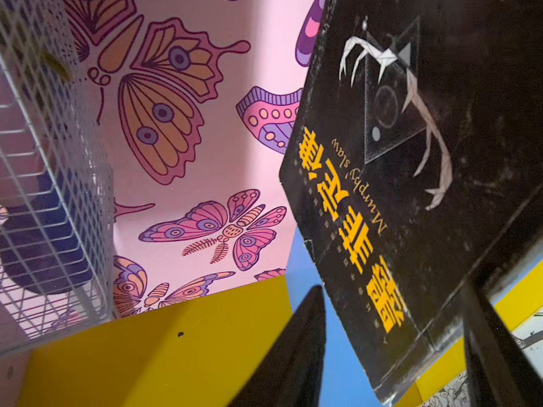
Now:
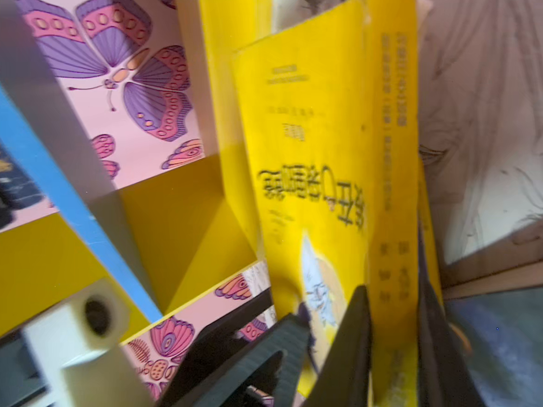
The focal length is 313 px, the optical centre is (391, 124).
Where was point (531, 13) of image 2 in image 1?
out of view
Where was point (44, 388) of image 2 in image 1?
out of view
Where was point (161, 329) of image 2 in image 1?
out of view
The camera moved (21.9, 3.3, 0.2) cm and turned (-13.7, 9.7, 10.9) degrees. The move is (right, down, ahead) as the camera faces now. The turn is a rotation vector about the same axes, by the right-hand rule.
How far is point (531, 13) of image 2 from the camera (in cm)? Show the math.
Same point in image 1: out of view, so can't triangulate
Estimated depth ~ 8.9 cm
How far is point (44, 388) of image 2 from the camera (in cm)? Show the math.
Same point in image 1: out of view, so can't triangulate
Estimated depth ~ 14.4 cm
